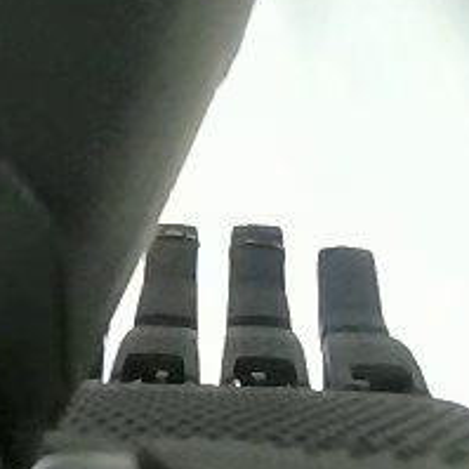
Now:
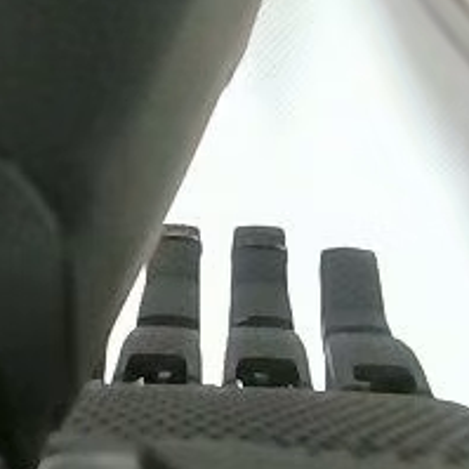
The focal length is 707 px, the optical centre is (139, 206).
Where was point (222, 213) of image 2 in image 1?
[253, 114]
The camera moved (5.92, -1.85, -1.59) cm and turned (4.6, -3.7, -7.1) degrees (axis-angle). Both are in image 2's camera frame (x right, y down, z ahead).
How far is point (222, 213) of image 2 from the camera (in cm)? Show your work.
Match in image 1: (253, 114)
Lens distortion: small
Without the rotation = (253, 114) rotated by (-4.6, 3.7, 7.1) degrees = (307, 188)
Disparity in x = 307 − 222 = 85 px
Pixels from centre = 307 − 139 = 168 px
Depth = (focal length × move right − pixels from centre × move ahead) ÷ disparity = (707 × 5.92 − 168 × (-1.59)) ÷ 85 = (4185.44 − (-267.12)) ÷ 85 = 4452.56 ÷ 85 = 52.4 cm
